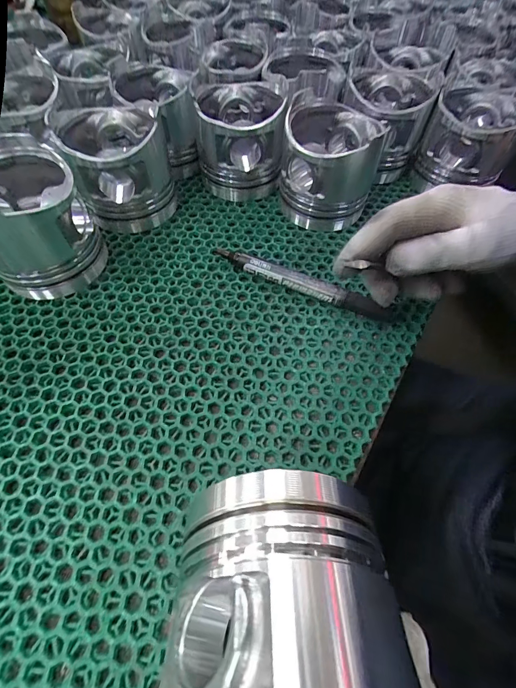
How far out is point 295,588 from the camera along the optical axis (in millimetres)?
124

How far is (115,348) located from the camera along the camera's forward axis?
0.26 m

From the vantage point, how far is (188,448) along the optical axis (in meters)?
0.23

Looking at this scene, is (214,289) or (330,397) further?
(214,289)

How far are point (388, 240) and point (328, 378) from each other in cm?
10.6

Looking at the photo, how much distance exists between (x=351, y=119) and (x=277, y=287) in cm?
17.0

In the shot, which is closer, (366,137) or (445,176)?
(366,137)

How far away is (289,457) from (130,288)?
0.20 metres

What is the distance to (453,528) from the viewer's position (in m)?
0.27

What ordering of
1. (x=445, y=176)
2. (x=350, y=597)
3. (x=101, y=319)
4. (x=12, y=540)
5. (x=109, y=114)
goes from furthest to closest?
(x=445, y=176)
(x=109, y=114)
(x=101, y=319)
(x=12, y=540)
(x=350, y=597)

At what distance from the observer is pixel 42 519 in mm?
202

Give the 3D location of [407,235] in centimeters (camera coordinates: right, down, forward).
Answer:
(9.5, -6.8, 21.2)

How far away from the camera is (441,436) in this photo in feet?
1.19

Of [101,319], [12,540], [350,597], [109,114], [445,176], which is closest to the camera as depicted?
[350,597]

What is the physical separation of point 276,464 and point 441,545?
0.558 feet

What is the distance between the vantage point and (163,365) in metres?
0.26

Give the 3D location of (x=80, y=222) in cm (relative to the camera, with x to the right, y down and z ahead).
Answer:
(-14.7, -10.1, 27.7)

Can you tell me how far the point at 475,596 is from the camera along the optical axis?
0.780 feet

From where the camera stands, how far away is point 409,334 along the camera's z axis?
0.913 feet

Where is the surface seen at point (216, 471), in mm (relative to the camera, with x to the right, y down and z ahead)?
(-27, 84, 220)

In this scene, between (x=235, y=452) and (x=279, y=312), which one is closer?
(x=235, y=452)

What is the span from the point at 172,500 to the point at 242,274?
0.625 ft

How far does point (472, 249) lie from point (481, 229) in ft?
0.04
